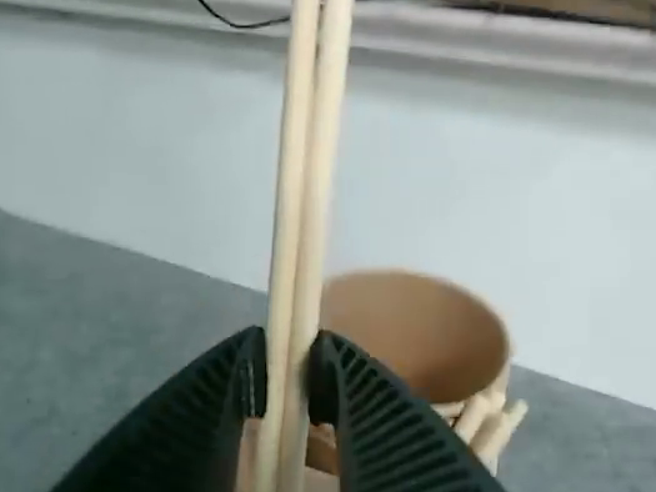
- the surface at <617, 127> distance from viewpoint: 370 mm
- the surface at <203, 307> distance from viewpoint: 493 mm
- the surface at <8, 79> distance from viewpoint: 560 mm
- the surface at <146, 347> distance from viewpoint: 437 mm
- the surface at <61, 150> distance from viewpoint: 569 mm
